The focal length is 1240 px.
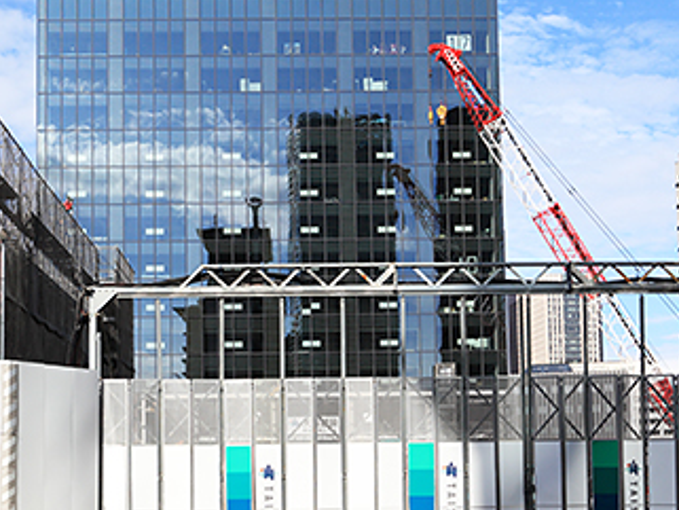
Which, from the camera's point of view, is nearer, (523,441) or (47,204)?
(523,441)

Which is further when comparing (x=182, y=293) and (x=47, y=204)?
(x=47, y=204)

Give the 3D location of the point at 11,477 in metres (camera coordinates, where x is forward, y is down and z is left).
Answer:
(21.24, 3.81, 5.63)

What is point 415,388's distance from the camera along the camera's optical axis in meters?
26.2

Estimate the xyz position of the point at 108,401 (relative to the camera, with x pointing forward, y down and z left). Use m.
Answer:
(25.56, 3.01, 4.77)

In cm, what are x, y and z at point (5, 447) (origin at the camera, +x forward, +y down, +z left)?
(2120, 330, 574)

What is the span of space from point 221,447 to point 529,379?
666 cm

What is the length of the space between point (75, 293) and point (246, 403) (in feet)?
105

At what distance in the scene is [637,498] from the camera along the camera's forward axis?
1048 inches

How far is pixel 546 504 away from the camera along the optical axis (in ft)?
86.6

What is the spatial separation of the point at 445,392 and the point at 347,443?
2288 millimetres

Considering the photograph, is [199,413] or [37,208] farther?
[37,208]

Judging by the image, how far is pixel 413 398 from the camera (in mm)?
26077

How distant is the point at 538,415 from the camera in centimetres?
2690

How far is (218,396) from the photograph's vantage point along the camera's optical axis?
84.4 ft

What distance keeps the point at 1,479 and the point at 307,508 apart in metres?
7.13

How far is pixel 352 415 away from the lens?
85.1ft

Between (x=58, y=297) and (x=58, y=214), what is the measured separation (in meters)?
3.75

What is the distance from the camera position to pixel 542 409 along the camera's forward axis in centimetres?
2688

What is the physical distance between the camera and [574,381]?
26678 mm

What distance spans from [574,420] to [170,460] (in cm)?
861
